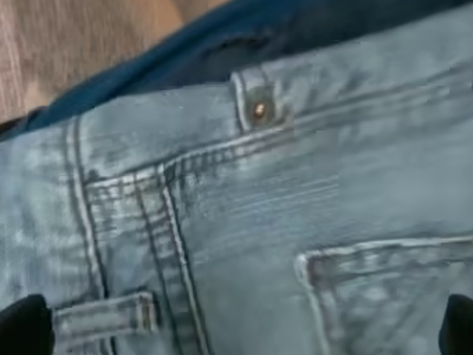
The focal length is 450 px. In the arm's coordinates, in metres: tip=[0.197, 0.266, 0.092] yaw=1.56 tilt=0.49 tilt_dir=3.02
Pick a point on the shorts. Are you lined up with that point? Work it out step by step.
Shorts: at (361, 214)
Spot straight below the gripper: (237, 260)
Error right in the image ~ 0.045 m
Error up in the image ~ 0.015 m
Image right, in the arm's axes = (cos(yaw), sin(yaw)) = (cos(1.56), sin(1.56)) = (0.011, 1.000)
Image up, in the arm's axes = (-sin(yaw), cos(yaw)) = (-1.000, 0.011)
Move = error right * image right + error up * image up = 0.045 * (0.011, 1.000) + 0.015 * (-1.000, 0.011) = (-0.015, 0.045) m
Target = tip + move = (0.197, 0.266) + (-0.015, 0.045) = (0.182, 0.311) m
Distance to move = sqrt((-0.015)**2 + 0.045**2) = 0.047 m
Lined up (within 0.02 m)? 0.047 >= 0.02, so no
